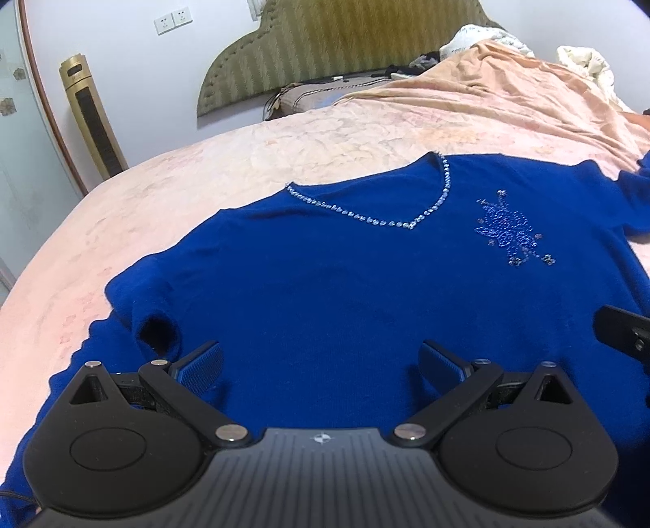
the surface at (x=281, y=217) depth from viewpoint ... 0.301m.
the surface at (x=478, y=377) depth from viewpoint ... 0.082m.
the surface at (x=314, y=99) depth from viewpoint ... 0.938m.
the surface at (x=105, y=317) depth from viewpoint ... 0.245m.
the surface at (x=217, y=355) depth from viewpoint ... 0.126m.
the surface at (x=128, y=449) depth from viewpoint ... 0.047m.
